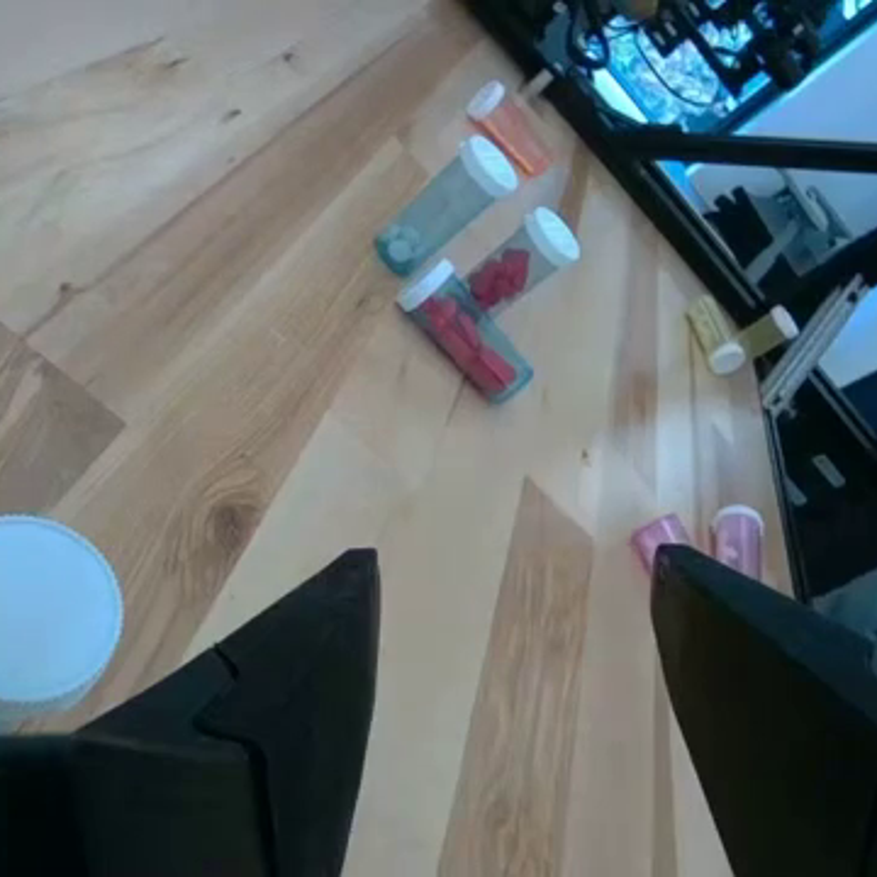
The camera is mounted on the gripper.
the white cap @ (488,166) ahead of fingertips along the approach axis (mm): 228
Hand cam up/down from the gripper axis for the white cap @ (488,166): up
